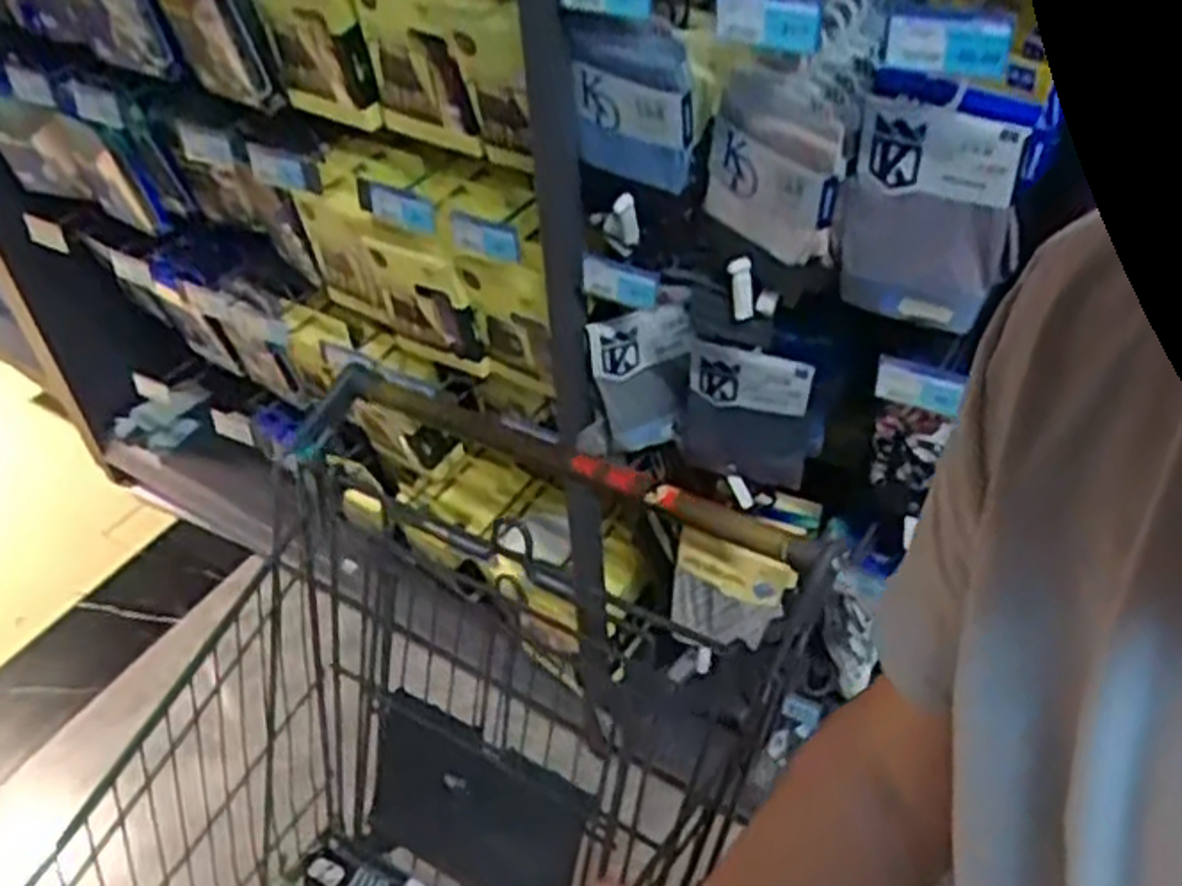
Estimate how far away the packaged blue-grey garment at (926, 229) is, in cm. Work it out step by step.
Endpoints: (951, 106), (901, 321)
Real size: about 16.8 cm
Size in pixels = sqrt((951 - 901)^2 + (321 - 106)^2) = 221 px
Focal length: about 1060 px
Distance from the camera = focal length * real size / size in pixels = 1060 * 16.8 / 221 = 80.6 cm
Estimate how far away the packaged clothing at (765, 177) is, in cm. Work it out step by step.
Endpoints: (773, 71), (775, 258)
Real size: about 15.4 cm
Size in pixels = sqrt((775 - 773)^2 + (258 - 71)^2) = 187 px
Distance from the camera = focal length * real size / size in pixels = 1060 * 15.4 / 187 = 87.3 cm
